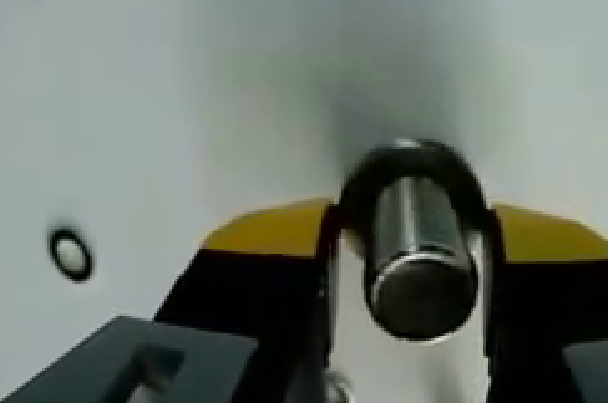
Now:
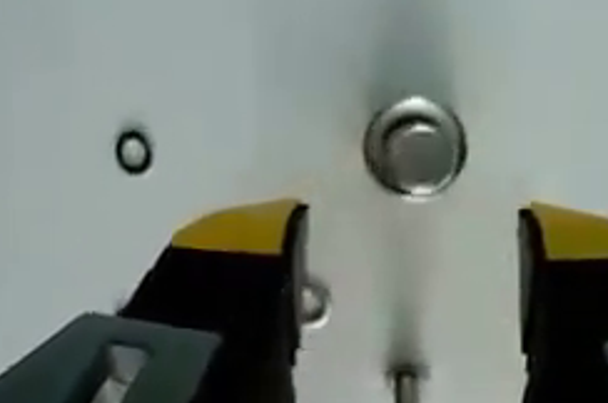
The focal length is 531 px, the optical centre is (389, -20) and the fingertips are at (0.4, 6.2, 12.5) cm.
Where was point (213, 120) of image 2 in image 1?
[152, 201]
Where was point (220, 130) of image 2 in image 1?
[164, 212]
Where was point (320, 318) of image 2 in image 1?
out of view
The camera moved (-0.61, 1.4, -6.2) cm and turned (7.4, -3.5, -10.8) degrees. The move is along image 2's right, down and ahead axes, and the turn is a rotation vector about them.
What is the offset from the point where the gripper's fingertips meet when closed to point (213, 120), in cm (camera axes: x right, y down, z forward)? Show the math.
Same point in image 1: (152, 201)
Lens distortion: too large to triangulate
Depth ≈ 19.5 cm
Right of the camera ≈ -6.9 cm
Down from the camera ≈ 5.5 cm
Offset = (right, down, depth) − fingertips = (-6.9, 5.5, 19.5) − (0.4, 6.2, 12.5) = (-7.3, -0.7, 7.0) cm
If I closed now, would that point be between the fingertips? no
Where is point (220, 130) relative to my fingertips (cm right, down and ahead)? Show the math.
Same point in image 1: (164, 212)
Lens distortion: too large to triangulate
Depth ≈ 19.4 cm
Right of the camera ≈ -6.6 cm
Down from the camera ≈ 5.9 cm
Offset = (right, down, depth) − fingertips = (-6.6, 5.9, 19.4) − (0.4, 6.2, 12.5) = (-7.0, -0.3, 6.9) cm
If I closed now, would that point be between the fingertips? no
